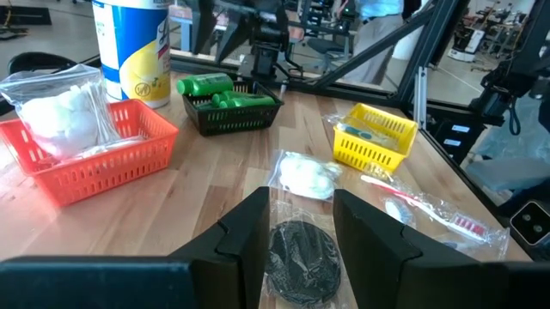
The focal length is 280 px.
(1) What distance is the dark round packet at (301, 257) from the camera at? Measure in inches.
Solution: The depth is 10.9 in.
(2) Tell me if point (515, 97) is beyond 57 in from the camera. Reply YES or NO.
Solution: NO
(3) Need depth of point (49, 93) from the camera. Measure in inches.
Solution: Depth: 12.1 in.
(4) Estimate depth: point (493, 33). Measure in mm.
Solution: Depth: 4166 mm.
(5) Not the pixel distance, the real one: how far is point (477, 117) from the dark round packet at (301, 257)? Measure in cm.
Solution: Estimated: 69.3 cm.
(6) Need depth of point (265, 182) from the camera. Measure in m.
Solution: Estimated at 0.376 m.
